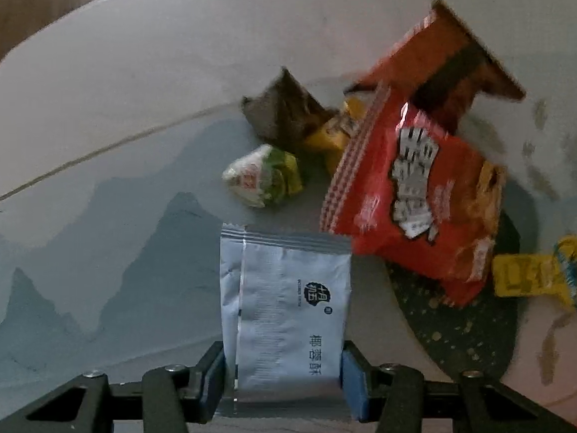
Input: Seen from behind a backlit sign showing this photo, does the yellow packet at (552, 273) appear to the left or right of the brown wrapped snack at (282, 111)?
Output: Left.
Input: For the part of the dark red-brown bag at (442, 63) to be deleted by the crop, which half of the frame should be trimmed off, left or right?
Output: Right.
Input: Would panning the wrist camera slightly right bring the yellow packet at (552, 273) nearer the image centre?
Output: Yes.
Input: Claim one: the green-white wrapped snack at (262, 176) is bigger than the red chip bag at (417, 198). Claim two: the red chip bag at (417, 198) is bigger than the green-white wrapped snack at (262, 176). Which claim is true, claim one or claim two?
Output: Claim two.
Input: Counting pixel columns from the left edge, does the dark red-brown bag at (442, 63) come after the middle column?
Output: Yes.
Input: Which side edge, right or left, would the red chip bag at (417, 198) leave the frame through if it took the longest horizontal path out?
Output: Left.
